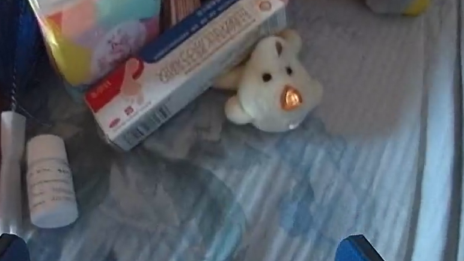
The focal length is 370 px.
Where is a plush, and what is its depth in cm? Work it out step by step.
Pixel: (278, 91)
Edges: (225, 107), (306, 71)
Size in the image = sqrt((306 - 225)^2 + (107 - 71)^2) = 89 px
Real size ≈ 5.3 cm
Distance from the camera = focal length * real size / size in the image = 370 * 5.3 / 89 = 22.0 cm
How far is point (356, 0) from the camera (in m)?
0.29
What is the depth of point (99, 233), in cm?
19.9
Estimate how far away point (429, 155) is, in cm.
21.2
